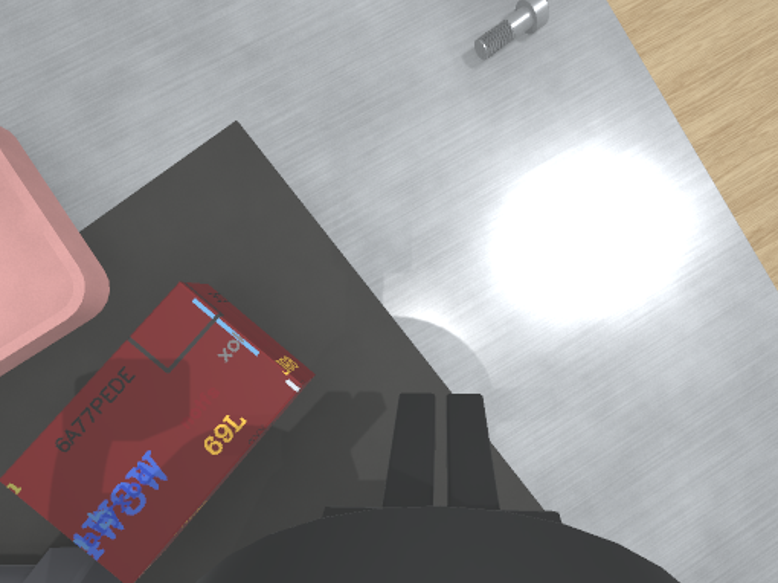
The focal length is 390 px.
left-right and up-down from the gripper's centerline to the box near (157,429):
left: 10.7 cm, then down: 2.7 cm
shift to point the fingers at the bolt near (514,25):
right: 3.3 cm, then up: 12.2 cm
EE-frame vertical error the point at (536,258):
up: 2.0 cm
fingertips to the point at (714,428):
15.6 cm
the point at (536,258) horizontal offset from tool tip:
right: 4.6 cm
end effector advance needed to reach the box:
1.5 cm
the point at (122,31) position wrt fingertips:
left: 15.0 cm, then up: 12.0 cm, then forward: 11.1 cm
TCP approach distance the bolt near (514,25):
11.8 cm
